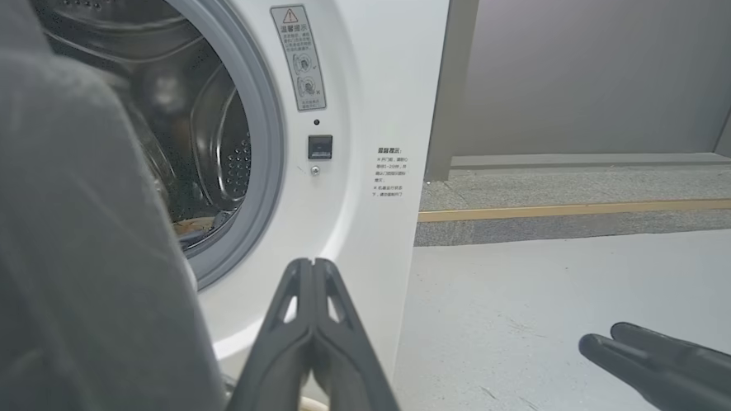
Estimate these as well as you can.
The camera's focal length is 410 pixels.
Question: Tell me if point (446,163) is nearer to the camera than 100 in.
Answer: yes

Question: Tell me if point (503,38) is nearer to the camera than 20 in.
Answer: no

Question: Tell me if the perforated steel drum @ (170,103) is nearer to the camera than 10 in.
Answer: no

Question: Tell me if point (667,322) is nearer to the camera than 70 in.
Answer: yes

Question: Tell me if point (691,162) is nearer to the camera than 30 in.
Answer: no

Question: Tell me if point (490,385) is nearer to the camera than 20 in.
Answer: no

